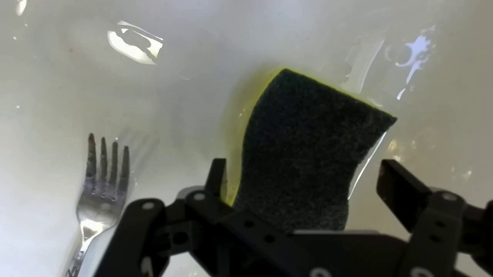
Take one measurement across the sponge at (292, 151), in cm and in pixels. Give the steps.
Real size ~ 7.3 cm
Edges: (246, 129), (350, 179)
Apparent size = sqrt((350 - 246)**2 + (179 - 129)**2) = 115 px
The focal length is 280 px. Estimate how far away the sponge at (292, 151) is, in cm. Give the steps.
Distance from the camera = focal length * real size / apparent size = 280 * 7.3 / 115 = 17.8 cm
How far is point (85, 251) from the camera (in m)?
0.185
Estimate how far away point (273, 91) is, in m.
0.168
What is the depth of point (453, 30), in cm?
16.6
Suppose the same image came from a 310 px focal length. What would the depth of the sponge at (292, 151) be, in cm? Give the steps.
Distance from the camera = focal length * real size / apparent size = 310 * 7.3 / 115 = 19.7 cm
